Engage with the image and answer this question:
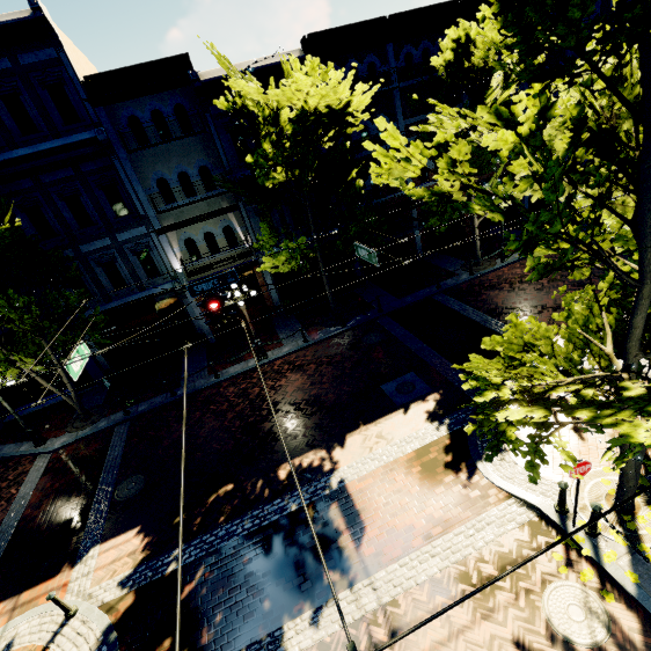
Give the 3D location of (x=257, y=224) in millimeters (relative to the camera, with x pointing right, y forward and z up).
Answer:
(-3402, 19323, 5116)

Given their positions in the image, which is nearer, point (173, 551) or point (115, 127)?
point (173, 551)

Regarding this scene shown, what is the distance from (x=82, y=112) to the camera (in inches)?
627

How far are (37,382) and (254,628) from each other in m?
18.3

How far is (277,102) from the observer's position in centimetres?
1189

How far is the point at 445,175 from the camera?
4.30 meters

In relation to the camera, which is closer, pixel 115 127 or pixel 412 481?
pixel 412 481

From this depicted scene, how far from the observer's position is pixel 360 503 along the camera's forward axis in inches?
367

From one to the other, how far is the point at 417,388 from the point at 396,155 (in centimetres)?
965

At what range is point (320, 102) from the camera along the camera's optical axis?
1152cm

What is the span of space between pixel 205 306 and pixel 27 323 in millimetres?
8722

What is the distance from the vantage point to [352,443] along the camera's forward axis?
1127 cm

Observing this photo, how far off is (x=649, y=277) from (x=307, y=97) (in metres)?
10.3

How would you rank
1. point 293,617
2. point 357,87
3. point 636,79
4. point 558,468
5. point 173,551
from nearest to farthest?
point 636,79 < point 293,617 < point 558,468 < point 173,551 < point 357,87

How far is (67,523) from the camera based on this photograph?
11.6 metres

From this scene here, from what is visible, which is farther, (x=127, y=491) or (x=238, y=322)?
(x=238, y=322)

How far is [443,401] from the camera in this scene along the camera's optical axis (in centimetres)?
1177

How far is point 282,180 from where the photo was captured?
14451mm

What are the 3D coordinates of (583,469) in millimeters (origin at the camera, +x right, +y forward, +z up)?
(4732, 6466, -2649)

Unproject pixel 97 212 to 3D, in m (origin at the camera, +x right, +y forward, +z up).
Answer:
(-10.15, 17.36, 5.01)

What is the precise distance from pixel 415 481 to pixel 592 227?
776 centimetres

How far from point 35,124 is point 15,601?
16590 mm

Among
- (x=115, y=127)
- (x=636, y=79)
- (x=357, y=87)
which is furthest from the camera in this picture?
(x=115, y=127)
